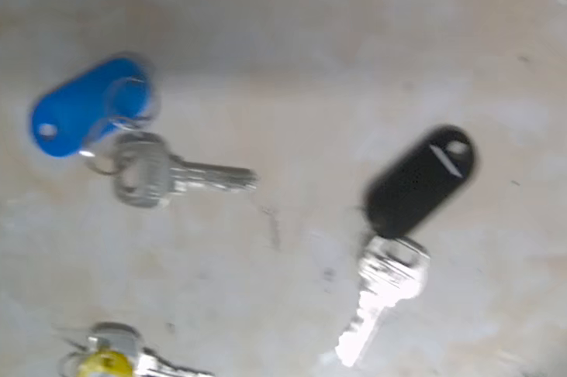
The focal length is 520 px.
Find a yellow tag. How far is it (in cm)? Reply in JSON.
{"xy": [103, 376], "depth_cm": 20.3}
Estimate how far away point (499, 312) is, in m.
0.20
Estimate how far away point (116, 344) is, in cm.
20.2
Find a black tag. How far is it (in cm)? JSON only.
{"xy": [429, 173], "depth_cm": 19.6}
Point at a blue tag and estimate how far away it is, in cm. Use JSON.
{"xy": [113, 89], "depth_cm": 19.2}
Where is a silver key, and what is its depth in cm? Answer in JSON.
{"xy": [392, 260], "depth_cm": 20.1}
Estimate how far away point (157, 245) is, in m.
0.20
